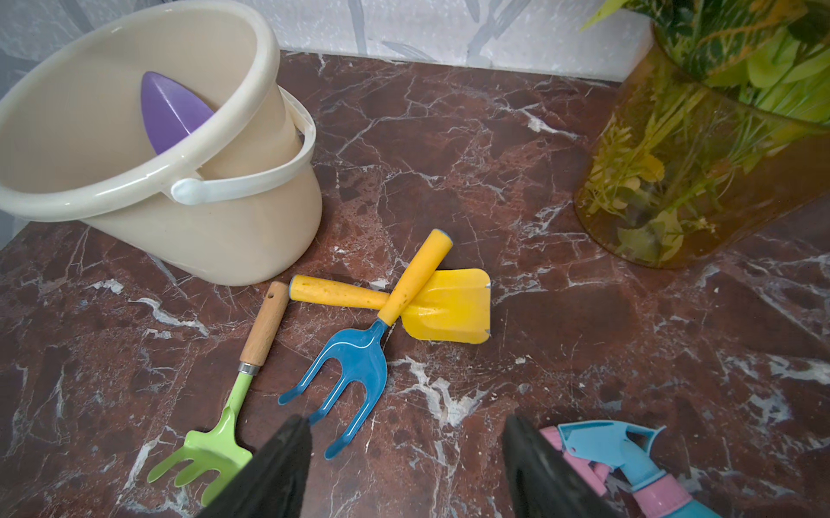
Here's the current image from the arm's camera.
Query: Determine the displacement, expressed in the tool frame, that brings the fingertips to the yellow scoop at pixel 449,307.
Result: right 4.0cm; down 7.5cm; forward 17.1cm
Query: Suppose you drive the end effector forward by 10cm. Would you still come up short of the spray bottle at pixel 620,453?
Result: no
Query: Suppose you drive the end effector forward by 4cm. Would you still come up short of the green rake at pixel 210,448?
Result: yes
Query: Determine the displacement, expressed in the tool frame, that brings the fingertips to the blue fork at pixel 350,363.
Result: left 5.4cm; down 11.7cm; forward 14.5cm
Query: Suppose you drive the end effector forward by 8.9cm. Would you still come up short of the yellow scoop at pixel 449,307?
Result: yes
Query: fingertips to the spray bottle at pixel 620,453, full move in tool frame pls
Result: right 15.9cm; down 12.8cm; forward 7.3cm
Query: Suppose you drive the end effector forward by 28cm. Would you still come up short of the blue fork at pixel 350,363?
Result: no
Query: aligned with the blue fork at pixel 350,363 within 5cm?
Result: no
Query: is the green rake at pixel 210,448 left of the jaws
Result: yes
